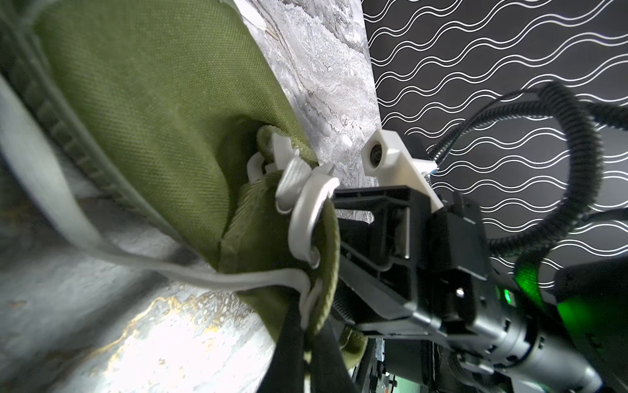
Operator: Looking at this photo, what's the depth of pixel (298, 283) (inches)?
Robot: 3.4 inches.
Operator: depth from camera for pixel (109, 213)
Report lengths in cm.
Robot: 8.9 centimeters.
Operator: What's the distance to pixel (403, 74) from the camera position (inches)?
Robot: 18.2 inches.
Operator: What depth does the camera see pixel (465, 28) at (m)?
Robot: 0.390 meters.
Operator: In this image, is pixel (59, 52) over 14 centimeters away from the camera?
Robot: No.
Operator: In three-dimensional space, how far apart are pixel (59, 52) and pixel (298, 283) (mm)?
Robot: 107 millimeters.
